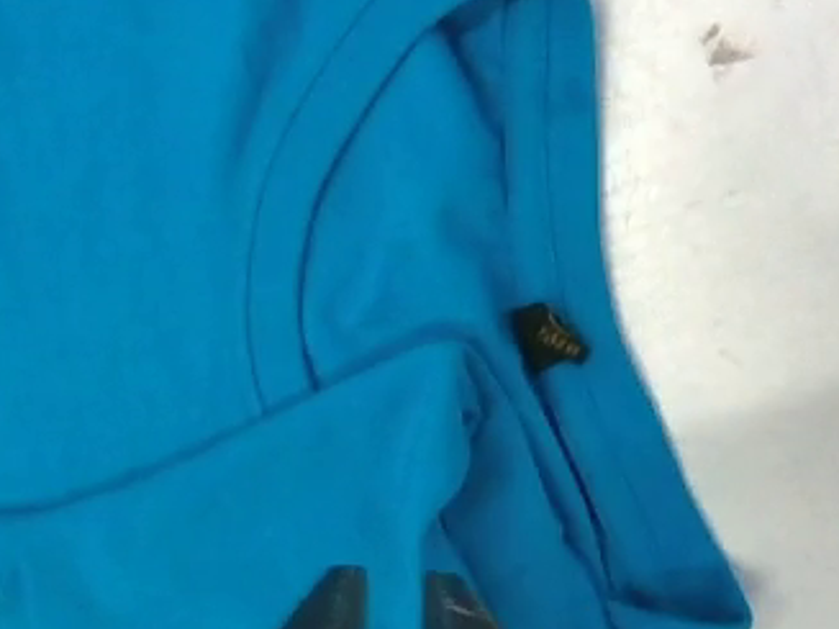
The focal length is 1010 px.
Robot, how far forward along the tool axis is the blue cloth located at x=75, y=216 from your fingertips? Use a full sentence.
The axial distance from the jaws to the blue cloth located at x=75, y=216 is 0.149 m.

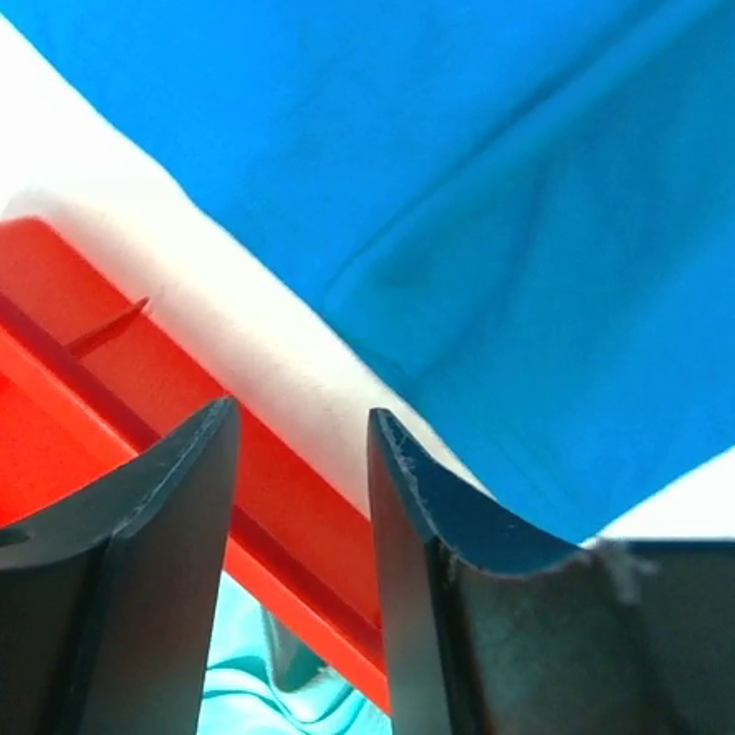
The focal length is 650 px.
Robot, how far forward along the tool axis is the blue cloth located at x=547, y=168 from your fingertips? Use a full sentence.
The axial distance from the jaws to the blue cloth located at x=547, y=168 is 0.082 m.

